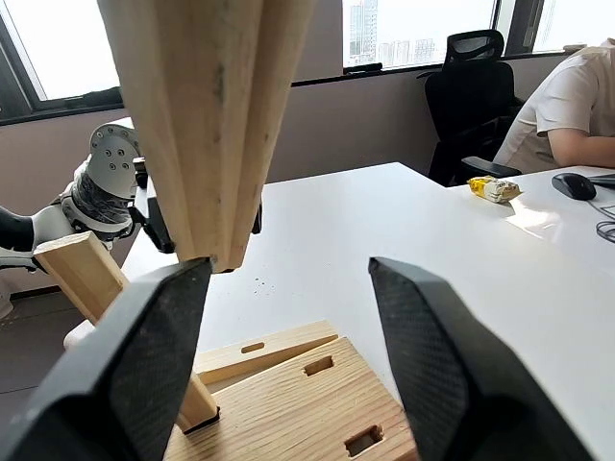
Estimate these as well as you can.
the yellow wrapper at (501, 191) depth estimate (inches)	25.0
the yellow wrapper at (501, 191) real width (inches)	2.0
